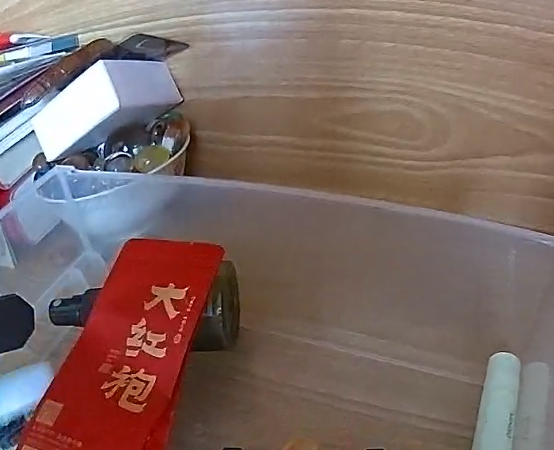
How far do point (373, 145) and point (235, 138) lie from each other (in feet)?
0.31

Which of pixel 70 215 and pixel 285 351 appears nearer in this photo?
pixel 285 351

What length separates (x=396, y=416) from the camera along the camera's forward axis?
0.19 metres

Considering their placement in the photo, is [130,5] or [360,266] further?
[130,5]

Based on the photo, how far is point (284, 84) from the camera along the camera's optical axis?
30.4 centimetres

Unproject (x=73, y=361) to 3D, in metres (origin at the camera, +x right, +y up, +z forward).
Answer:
(-0.084, -0.052, 0.182)

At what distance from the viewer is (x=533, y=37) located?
0.23 metres

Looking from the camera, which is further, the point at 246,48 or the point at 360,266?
the point at 246,48

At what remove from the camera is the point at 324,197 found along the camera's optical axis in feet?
0.63

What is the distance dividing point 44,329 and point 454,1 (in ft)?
0.92

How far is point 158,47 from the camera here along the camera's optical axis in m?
0.29

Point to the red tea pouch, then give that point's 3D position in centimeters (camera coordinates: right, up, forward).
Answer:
(126,391), at (-5.7, -6.0, 16.9)

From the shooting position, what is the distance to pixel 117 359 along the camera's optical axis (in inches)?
7.12

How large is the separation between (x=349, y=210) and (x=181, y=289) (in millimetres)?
74

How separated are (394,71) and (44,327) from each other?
0.24 m

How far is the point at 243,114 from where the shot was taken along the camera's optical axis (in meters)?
0.33

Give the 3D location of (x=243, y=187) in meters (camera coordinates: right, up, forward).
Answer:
(-0.014, 0.016, 0.205)

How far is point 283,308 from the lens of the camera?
0.766ft
